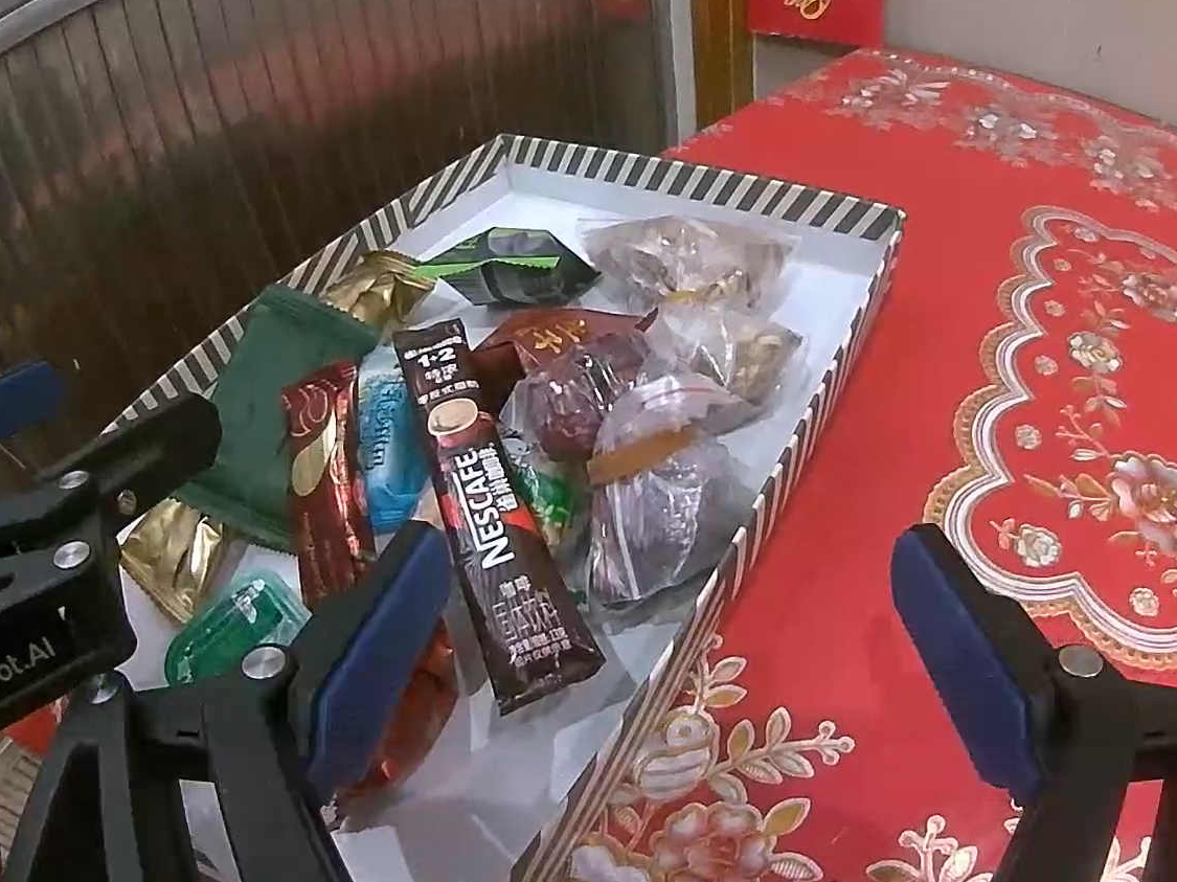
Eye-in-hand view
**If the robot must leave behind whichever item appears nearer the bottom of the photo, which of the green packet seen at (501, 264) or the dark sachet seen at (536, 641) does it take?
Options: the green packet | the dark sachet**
the green packet

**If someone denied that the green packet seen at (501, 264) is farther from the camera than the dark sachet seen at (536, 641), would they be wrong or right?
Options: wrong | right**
wrong

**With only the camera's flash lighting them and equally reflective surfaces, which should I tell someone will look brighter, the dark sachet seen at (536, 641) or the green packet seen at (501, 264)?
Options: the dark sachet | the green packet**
the dark sachet

